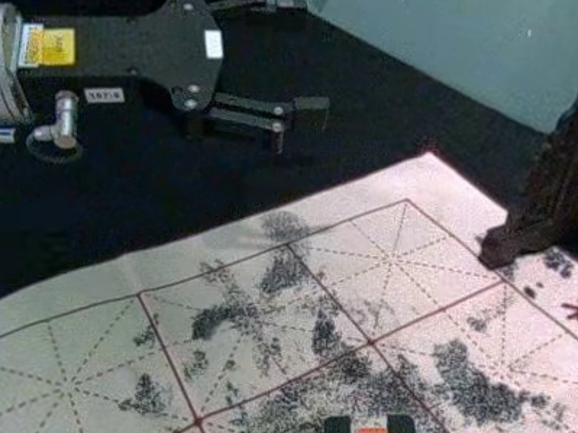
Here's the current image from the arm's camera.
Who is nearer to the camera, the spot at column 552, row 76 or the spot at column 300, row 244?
The spot at column 300, row 244, by the look of it.
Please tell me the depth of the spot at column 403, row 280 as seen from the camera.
It's 13.3 in away.
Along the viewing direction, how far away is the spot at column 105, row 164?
Estimated at 18.0 in.
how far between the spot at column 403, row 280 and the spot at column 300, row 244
My estimate is 2.9 in.
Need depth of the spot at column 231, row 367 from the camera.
It's 11.6 in away.
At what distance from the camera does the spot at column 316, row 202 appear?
About 16.1 in from the camera.
